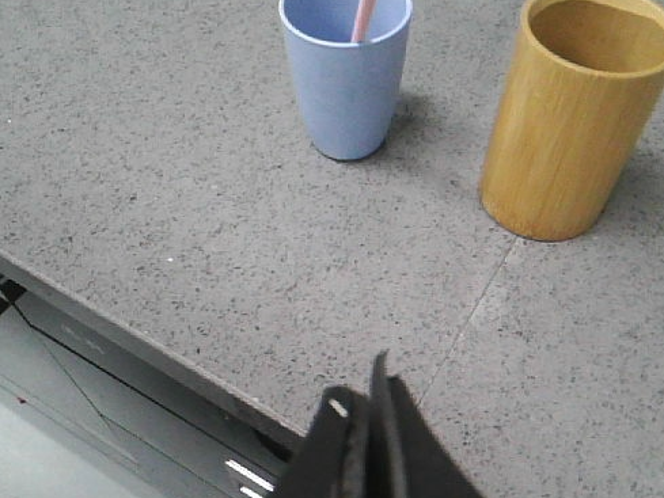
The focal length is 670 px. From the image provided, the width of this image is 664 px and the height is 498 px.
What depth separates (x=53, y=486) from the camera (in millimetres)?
1160

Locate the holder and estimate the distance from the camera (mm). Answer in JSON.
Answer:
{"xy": [576, 110], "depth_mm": 334}

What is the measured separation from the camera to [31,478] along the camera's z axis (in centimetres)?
117.1

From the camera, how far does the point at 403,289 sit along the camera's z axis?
0.401 meters

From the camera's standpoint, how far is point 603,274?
1.326 ft

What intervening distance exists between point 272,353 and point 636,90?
0.233m

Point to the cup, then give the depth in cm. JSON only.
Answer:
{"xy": [342, 64], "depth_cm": 38.1}

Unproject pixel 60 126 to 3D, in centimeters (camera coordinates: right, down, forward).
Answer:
(-19.5, -8.8, 49.2)

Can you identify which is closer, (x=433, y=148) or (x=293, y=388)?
(x=293, y=388)

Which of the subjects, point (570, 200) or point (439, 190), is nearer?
point (570, 200)

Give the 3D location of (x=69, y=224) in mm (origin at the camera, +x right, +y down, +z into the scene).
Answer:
(-168, -16, 438)

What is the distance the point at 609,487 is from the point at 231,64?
397 mm

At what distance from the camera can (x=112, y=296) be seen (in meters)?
0.404

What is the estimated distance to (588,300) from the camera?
1.290 feet

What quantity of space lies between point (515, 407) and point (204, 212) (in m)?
0.229

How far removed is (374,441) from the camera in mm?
95

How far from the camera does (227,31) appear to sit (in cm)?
55.7

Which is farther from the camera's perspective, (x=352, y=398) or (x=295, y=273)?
(x=295, y=273)

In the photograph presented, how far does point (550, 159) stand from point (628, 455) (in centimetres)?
15.9
